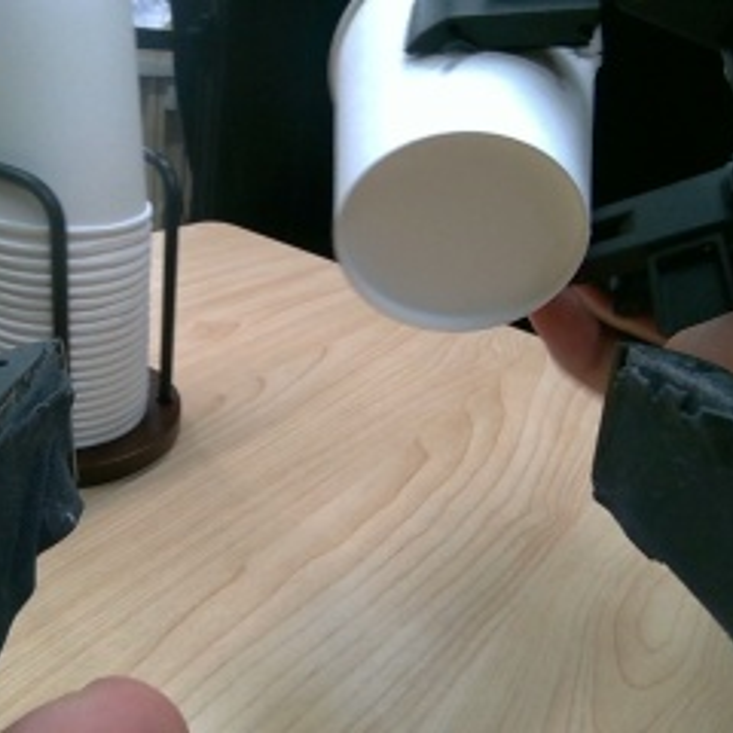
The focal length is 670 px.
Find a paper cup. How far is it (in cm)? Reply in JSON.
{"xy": [465, 126], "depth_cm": 12.7}
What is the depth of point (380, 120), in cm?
14.0
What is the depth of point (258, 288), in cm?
52.1
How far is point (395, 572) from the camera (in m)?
0.26
